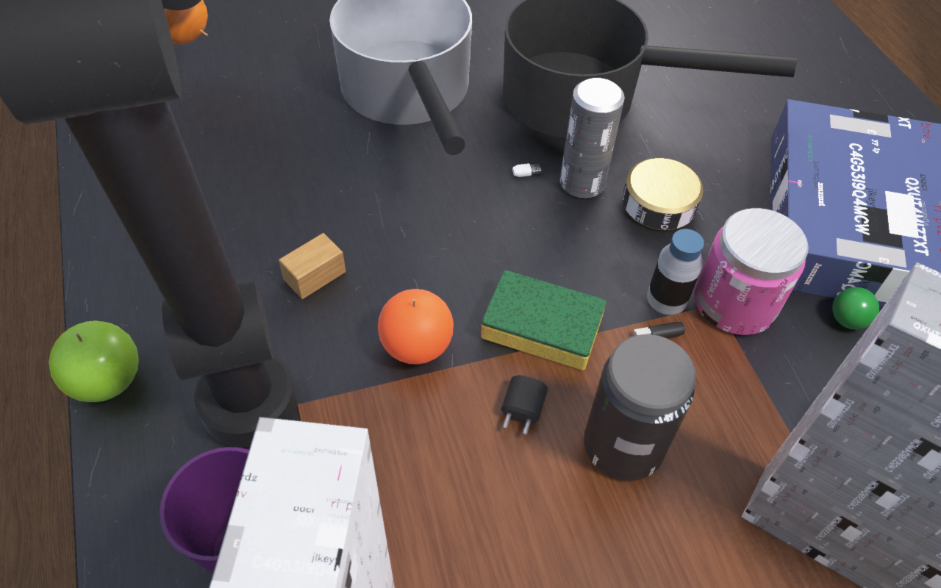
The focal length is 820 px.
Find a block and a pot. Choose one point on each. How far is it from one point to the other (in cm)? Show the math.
Block: at (312, 265), depth ≈ 82.5 cm
Pot: at (397, 79), depth ≈ 94.7 cm
Difference in the image plane ≈ 23.2 cm
Depth difference = 94.7 - 82.5 = 12.2 cm
Distance = √(difference in the image plane² + depth difference²) = √(23.2² + 12.2²) = 26.2 cm
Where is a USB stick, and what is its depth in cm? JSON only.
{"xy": [526, 170], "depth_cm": 94.9}
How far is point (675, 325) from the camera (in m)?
0.815
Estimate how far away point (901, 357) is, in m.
0.485
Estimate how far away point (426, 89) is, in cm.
88.4
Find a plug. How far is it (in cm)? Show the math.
Pixel: (523, 400)
Edges: (518, 420), (530, 377)
Apparent span = √((530 - 518)² + (420 - 377)²) = 45 px
Physical span ≈ 4.2 cm
Depth = focal length · physical span / apparent span = 820 · 4.2 / 45 = 76.5 cm
